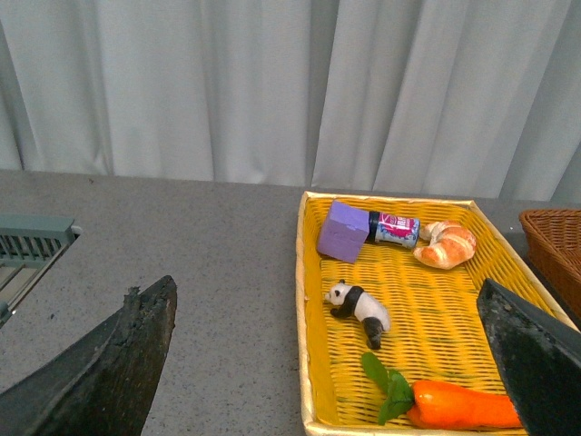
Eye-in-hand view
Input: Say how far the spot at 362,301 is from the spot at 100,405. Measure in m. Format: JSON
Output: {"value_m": 0.370}
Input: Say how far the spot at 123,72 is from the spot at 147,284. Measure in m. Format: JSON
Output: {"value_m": 0.387}
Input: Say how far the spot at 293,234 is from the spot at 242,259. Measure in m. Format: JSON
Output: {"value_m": 0.102}
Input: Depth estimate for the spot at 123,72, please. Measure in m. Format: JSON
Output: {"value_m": 0.627}
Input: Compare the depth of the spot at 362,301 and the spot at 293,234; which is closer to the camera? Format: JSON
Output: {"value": "spot at 362,301"}
